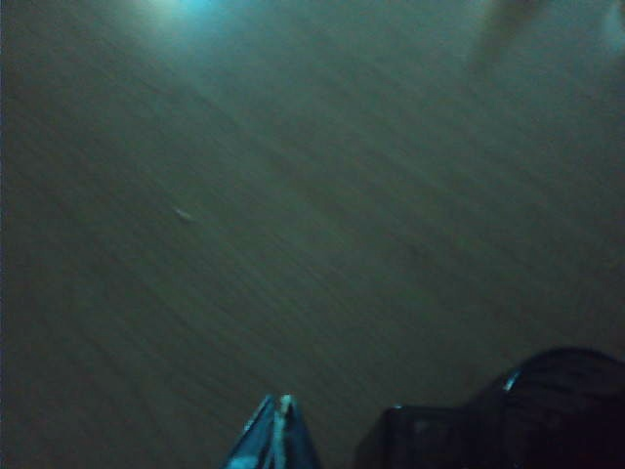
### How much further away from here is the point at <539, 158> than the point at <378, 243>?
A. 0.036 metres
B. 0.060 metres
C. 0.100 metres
C

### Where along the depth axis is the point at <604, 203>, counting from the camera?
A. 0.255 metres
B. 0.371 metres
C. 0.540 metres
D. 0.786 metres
B

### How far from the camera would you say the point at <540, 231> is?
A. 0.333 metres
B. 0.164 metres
A

